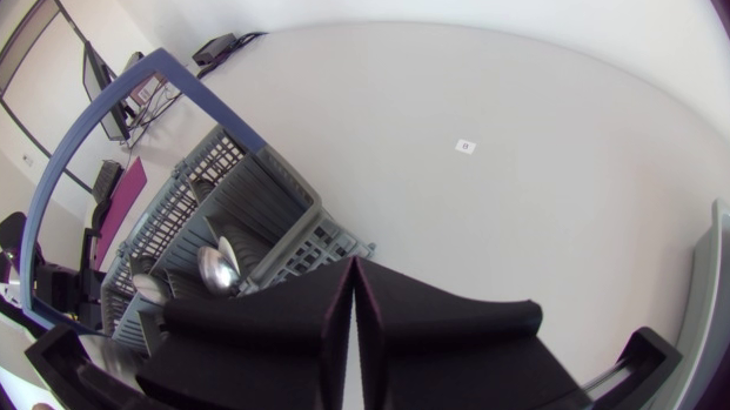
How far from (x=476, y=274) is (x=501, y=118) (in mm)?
170

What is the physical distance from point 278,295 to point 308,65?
0.486 metres

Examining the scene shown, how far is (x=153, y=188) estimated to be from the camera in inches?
17.28

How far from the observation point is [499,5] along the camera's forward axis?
0.298 m

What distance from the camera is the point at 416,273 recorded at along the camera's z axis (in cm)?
20.6

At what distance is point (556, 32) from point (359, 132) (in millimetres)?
361

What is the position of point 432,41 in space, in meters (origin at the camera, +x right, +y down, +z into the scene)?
(0.110, -0.261, 0.363)

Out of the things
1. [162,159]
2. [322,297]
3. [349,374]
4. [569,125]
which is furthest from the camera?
[162,159]

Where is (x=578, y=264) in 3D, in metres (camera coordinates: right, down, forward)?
(0.171, 0.050, 0.160)

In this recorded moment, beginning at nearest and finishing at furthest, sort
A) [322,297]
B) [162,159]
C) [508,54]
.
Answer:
[322,297] → [508,54] → [162,159]

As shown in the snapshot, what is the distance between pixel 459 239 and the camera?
8.19 inches

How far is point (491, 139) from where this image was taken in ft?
0.796

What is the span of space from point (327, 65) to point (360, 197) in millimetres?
293

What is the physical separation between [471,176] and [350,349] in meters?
0.180

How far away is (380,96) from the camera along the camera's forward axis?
327mm

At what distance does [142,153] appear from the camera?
23.41 inches

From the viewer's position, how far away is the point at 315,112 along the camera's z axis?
1.161 feet

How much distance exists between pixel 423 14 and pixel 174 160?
0.583m

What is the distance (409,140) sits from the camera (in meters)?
0.275

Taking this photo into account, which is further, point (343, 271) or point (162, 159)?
point (162, 159)

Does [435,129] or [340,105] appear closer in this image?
[435,129]

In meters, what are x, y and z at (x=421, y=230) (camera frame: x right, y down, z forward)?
(0.048, 0.022, 0.223)

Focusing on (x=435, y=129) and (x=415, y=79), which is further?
(x=415, y=79)
